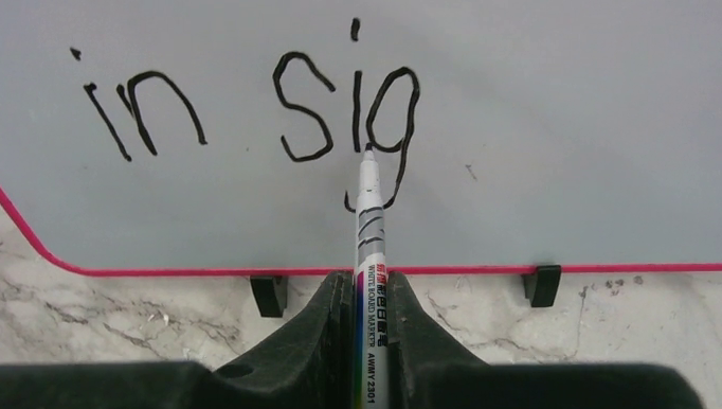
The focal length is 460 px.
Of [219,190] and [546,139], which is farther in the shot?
[219,190]

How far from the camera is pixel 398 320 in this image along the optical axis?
9.8cm

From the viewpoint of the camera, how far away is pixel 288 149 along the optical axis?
21.3 centimetres

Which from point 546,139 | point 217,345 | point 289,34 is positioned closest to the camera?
point 289,34

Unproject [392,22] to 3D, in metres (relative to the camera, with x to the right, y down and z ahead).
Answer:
(0.012, -0.068, 0.174)

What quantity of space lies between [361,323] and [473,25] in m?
0.119

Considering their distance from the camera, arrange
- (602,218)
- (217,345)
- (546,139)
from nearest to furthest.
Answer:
(546,139) → (602,218) → (217,345)

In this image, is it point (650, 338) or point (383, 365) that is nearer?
point (383, 365)

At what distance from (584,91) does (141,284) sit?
274mm

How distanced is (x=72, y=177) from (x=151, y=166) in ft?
0.133

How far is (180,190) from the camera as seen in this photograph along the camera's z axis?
0.230 m

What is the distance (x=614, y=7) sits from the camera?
6.50 inches

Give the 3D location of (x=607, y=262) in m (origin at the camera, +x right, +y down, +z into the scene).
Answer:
(0.137, 0.032, 0.247)

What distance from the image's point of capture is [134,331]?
11.43 inches

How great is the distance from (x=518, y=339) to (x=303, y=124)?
0.181 metres

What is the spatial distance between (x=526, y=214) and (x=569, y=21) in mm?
95

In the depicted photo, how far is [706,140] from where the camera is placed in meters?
0.196

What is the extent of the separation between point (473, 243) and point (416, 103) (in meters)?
0.088

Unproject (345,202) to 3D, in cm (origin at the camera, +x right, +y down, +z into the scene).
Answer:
(-0.7, -0.1, 23.1)

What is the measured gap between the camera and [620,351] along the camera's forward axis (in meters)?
0.265

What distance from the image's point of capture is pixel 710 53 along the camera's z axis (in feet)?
0.567

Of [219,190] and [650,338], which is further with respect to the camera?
[650,338]

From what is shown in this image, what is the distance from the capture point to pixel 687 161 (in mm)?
204
